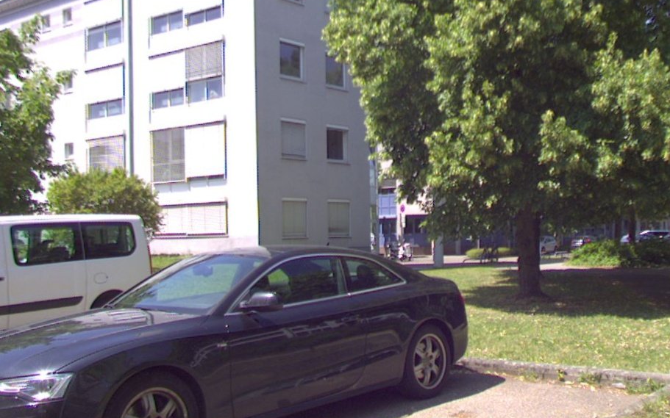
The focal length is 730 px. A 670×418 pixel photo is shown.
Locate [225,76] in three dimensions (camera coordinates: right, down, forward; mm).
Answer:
(-4240, -5022, 28644)

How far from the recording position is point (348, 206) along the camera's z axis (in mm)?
31568

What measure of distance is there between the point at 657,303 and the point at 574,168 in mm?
4411

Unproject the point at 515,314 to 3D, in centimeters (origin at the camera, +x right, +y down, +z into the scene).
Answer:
(324, 184, 1300)

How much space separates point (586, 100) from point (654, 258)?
16832 millimetres

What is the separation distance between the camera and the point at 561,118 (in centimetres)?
1140

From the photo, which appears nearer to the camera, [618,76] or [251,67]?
[618,76]

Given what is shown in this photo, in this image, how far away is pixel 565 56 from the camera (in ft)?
40.1

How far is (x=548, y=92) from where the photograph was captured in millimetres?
12828

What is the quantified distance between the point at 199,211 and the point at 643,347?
73.7 feet

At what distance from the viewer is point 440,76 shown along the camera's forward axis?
12795 millimetres

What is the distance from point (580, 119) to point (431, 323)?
7.02 m

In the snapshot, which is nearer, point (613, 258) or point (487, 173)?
point (487, 173)

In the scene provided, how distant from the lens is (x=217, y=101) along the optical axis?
29.1 m

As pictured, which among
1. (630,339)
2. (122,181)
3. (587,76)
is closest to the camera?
(630,339)

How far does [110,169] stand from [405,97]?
835 inches

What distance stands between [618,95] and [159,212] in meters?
19.0

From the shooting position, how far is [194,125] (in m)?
29.4

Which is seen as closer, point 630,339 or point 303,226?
point 630,339

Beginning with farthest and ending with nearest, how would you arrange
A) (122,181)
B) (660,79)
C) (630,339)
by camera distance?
(122,181)
(660,79)
(630,339)

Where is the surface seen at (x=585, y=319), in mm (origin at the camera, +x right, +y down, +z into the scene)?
(4188, 1785, 12099)

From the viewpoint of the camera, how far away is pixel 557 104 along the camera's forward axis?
12755mm

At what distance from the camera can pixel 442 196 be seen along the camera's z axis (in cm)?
1450
